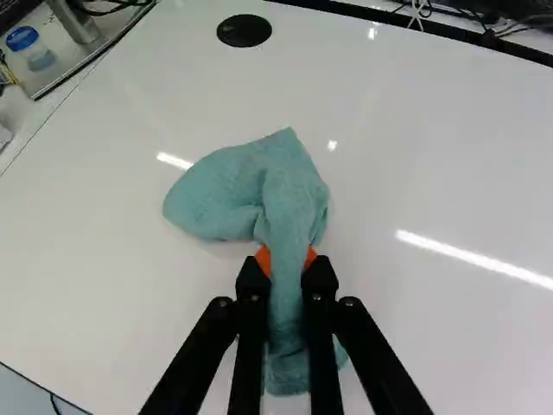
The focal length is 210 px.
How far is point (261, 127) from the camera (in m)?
0.262
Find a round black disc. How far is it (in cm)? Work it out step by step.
Pixel: (243, 30)
Opposite edges: (217, 31), (271, 31)
Apparent size = 271 - 217 = 54 px
Physical size ~ 8.8 cm
Distance from the camera = focal length * physical size / apparent size = 210 * 8.8 / 54 = 34.2 cm
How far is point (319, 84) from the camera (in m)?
0.288
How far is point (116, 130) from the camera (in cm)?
26.1
